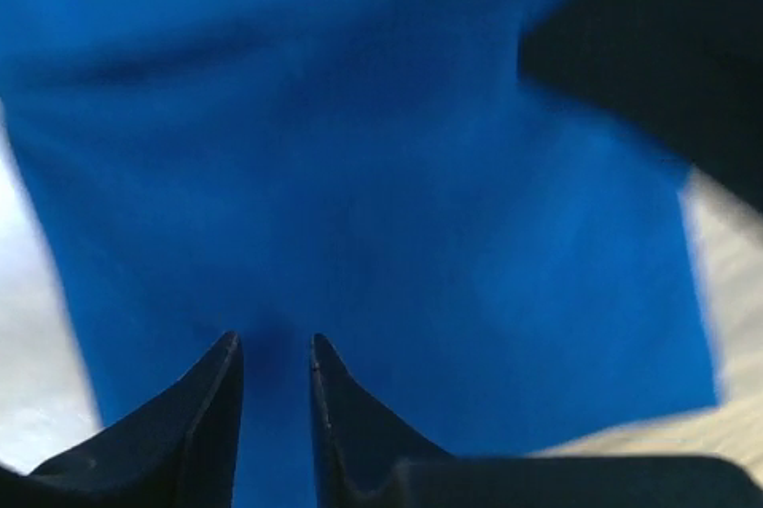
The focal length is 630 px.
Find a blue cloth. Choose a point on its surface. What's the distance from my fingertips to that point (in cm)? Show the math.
Where the fingertips would meet: at (272, 347), depth: about 14.9 cm
Blue cloth: at (279, 134), depth: about 16.6 cm
Ahead = object depth - fingertip depth = 16.6 - 14.9 = 1.7 cm
Right of the fingertips: about 0.1 cm
Down from the fingertips: about -5.4 cm
Total distance = sqrt(ahead^2 + right^2 + down^2) = sqrt(1.7^2 + 0.1^2 + (-5.4)^2) = 5.7 cm
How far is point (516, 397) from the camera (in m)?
0.20
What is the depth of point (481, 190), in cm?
18.0
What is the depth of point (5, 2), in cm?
13.1
